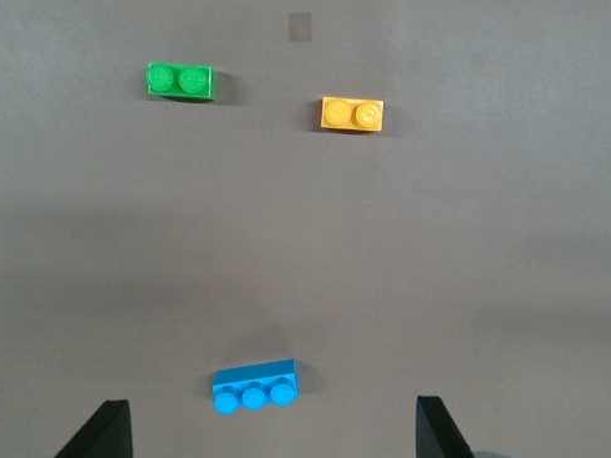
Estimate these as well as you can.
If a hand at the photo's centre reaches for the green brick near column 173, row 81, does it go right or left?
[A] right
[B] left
B
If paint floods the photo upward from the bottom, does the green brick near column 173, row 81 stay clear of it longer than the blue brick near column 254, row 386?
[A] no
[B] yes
B
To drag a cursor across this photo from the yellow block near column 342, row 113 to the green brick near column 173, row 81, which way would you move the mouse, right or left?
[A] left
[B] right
A
